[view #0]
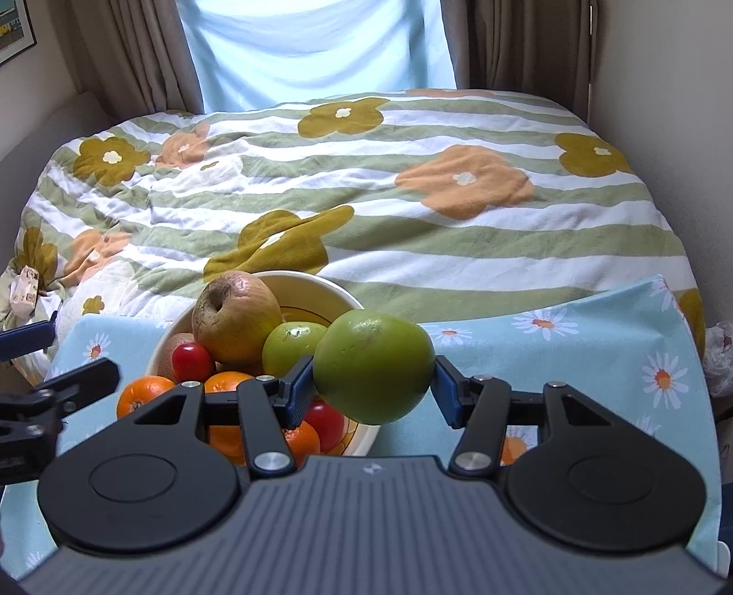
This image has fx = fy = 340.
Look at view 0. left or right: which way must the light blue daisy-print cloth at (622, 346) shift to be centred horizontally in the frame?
left
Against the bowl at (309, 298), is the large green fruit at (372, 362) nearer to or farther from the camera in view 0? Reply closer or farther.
closer
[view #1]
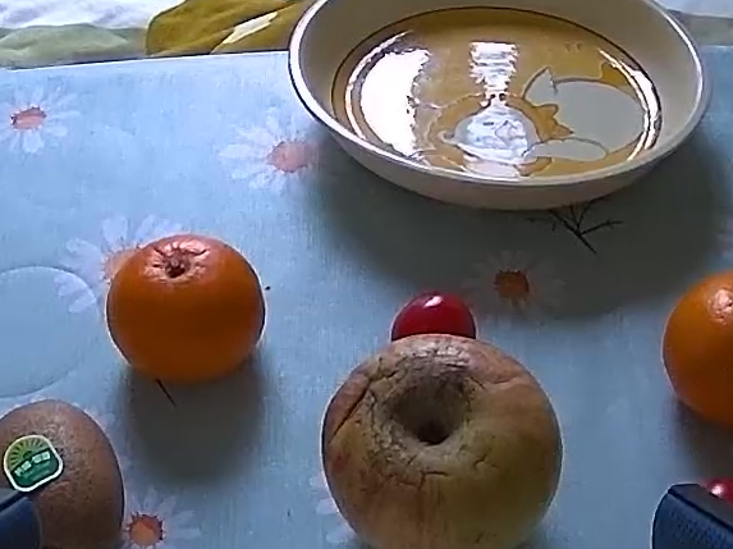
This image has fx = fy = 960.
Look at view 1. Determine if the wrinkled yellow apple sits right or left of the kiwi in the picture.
right
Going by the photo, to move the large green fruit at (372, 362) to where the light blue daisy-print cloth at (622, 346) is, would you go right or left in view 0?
right
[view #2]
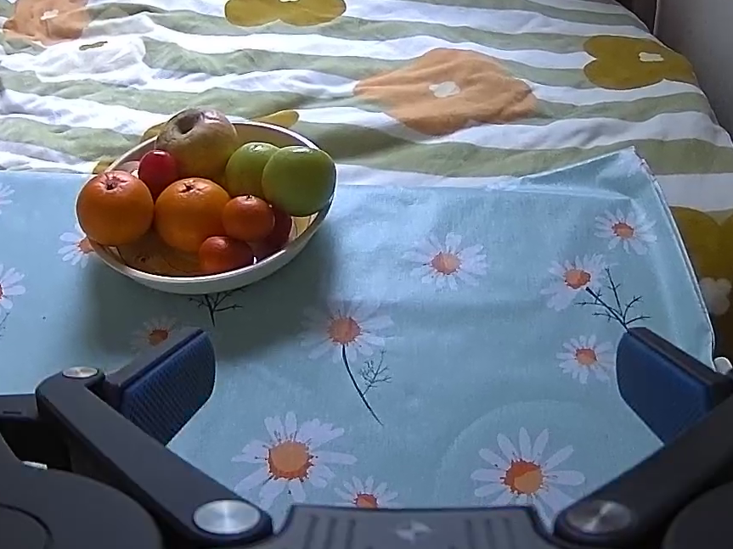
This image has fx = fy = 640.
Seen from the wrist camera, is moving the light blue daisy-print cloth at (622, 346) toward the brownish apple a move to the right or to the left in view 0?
left
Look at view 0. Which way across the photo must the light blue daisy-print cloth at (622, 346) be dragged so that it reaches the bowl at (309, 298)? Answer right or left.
left
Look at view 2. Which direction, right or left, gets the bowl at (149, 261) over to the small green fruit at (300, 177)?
right
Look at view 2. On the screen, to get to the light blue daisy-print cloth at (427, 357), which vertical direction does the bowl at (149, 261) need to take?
down
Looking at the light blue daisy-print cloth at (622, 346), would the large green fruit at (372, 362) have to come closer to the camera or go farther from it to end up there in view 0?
farther
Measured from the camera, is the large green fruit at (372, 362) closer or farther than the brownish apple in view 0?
closer
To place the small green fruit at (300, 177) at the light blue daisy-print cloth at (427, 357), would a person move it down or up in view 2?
down
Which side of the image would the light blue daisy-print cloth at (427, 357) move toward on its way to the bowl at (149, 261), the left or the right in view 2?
left
